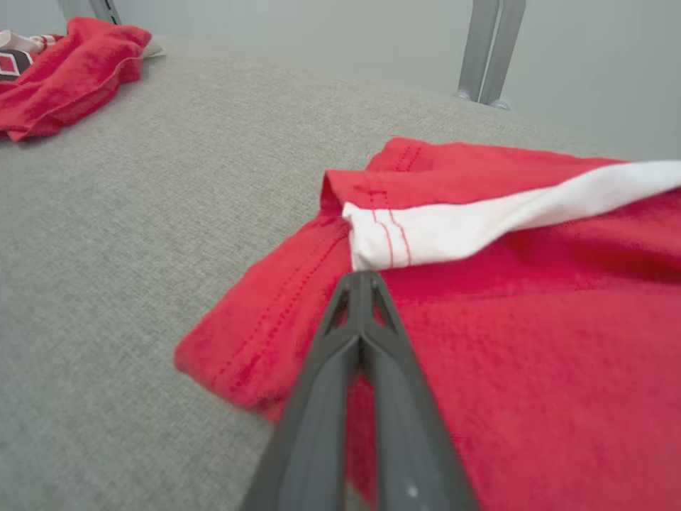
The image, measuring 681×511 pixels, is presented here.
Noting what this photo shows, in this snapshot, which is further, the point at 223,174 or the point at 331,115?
the point at 331,115

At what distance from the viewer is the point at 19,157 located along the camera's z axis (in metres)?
0.239

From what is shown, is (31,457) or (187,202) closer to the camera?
(31,457)

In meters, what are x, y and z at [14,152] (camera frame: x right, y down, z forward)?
(-0.231, -0.073, 0.244)

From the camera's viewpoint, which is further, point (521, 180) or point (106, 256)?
point (106, 256)

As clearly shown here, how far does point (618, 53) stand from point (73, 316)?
0.648m

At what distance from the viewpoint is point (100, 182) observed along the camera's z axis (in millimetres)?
211

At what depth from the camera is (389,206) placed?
0.378ft

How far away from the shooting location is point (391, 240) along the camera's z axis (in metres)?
0.105

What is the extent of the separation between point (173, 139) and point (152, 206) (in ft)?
0.234

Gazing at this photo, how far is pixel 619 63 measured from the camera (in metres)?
0.458

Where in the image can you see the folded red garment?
[603, 368]

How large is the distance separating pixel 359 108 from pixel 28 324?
238 millimetres

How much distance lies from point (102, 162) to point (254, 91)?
13.0 cm

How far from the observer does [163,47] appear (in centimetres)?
40.3

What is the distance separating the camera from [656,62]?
0.434 m

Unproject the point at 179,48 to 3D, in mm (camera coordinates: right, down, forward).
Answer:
(-183, -236, 398)

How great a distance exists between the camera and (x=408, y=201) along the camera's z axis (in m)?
0.117
